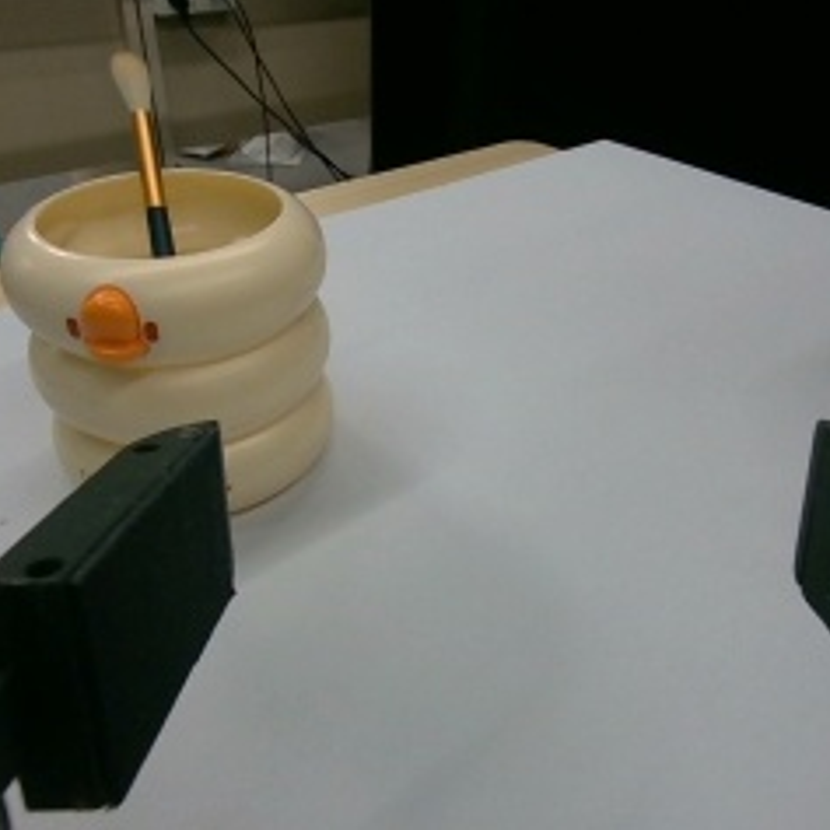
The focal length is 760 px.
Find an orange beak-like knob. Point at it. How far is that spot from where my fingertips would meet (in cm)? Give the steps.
Where the fingertips would meet: pixel (520, 460), depth ≈ 11.4 cm
Orange beak-like knob: pixel (110, 320), depth ≈ 21.1 cm
Ahead = object depth - fingertip depth = 21.1 - 11.4 = 9.7 cm
Right of the fingertips ≈ -10.6 cm
Down from the fingertips ≈ -3.3 cm
Distance = √(ahead² + right² + down²) = √(9.7² + (-10.6)² + (-3.3)²) = 14.7 cm
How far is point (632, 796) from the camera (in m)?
0.199
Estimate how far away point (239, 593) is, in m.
0.246
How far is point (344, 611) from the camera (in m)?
0.242
